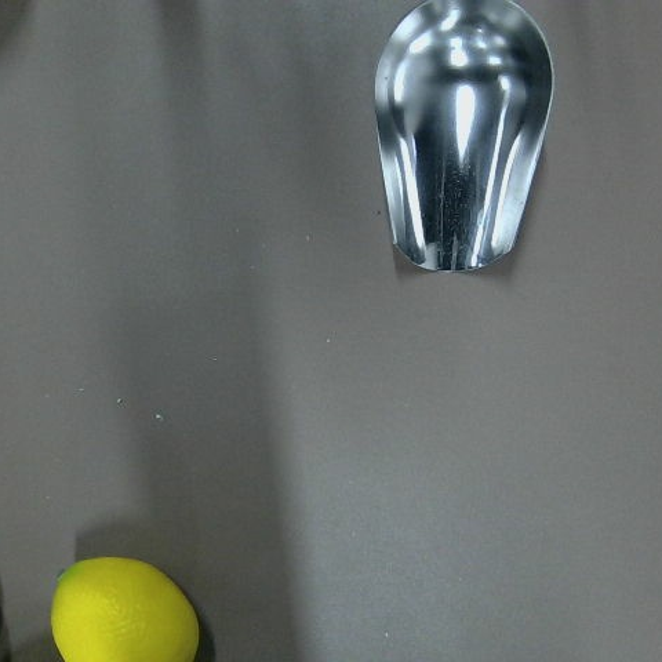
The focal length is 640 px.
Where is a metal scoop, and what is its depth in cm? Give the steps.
Position in the image: (464, 72)
Opposite edges: (379, 135), (544, 135)
Size in the image = 544 − 379 = 165 px
Physical size ≈ 9.2 cm
Depth = focal length × physical size ÷ size in the image = 640 × 9.2 ÷ 165 = 35.7 cm
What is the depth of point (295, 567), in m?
0.39
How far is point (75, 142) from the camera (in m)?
0.39
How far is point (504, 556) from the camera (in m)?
0.38
